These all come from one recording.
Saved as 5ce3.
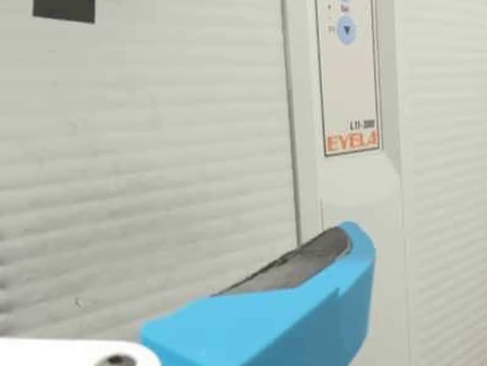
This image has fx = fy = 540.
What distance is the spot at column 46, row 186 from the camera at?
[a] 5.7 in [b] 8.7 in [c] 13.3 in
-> a
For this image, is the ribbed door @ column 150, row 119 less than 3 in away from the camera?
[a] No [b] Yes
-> a
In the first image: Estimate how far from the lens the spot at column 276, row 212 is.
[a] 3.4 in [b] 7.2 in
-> b
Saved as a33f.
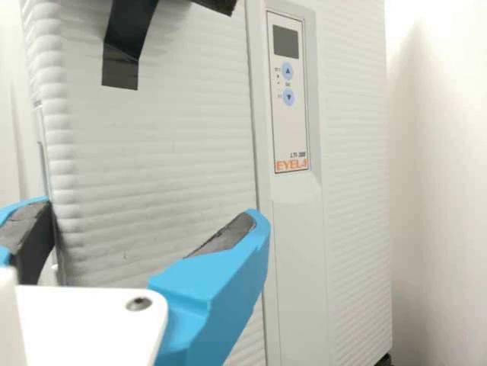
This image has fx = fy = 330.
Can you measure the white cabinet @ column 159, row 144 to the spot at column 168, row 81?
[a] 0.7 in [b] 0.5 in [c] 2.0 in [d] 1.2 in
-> d
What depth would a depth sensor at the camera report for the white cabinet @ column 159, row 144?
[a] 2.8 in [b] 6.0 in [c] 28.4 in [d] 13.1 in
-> b
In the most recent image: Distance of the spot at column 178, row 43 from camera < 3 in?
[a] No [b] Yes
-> a
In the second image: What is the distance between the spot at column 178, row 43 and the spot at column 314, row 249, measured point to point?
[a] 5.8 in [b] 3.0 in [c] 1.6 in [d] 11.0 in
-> a
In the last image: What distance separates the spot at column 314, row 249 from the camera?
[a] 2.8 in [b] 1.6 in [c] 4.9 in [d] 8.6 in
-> d
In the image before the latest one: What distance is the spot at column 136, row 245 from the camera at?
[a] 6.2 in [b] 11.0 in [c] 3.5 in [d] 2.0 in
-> a
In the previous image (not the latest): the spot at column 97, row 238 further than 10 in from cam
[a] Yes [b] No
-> b
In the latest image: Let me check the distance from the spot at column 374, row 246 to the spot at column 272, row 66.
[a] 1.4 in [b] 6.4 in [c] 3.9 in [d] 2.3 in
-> b
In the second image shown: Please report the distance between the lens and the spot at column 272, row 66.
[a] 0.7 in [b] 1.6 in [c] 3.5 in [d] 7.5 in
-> d
